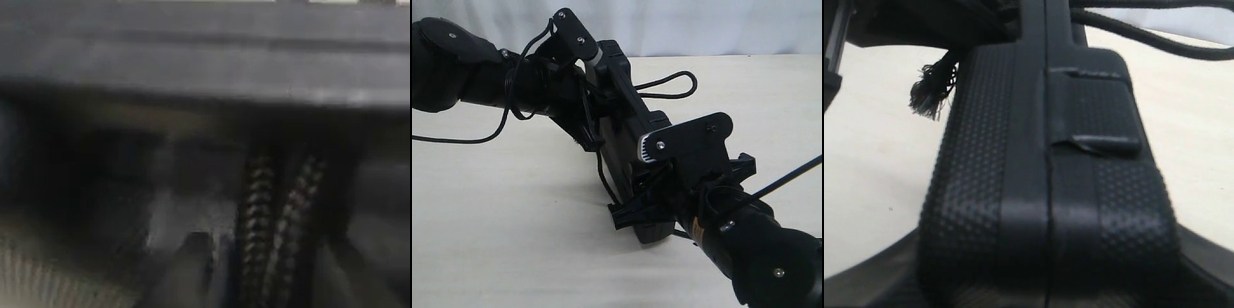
Estimate the camera's range to the surface at (86, 108).
Answer:
102 mm
Is it the surface at (57, 163) or the surface at (172, 69) that's closer to the camera?
Answer:
the surface at (172, 69)
What is the true 3D distance from the surface at (86, 108) to the surface at (57, 163)?
Answer:
17 mm
Has the surface at (51, 45) got more than 50 mm of space between it and the camera? Write 1 for yes and 0 for no.
Answer:
1
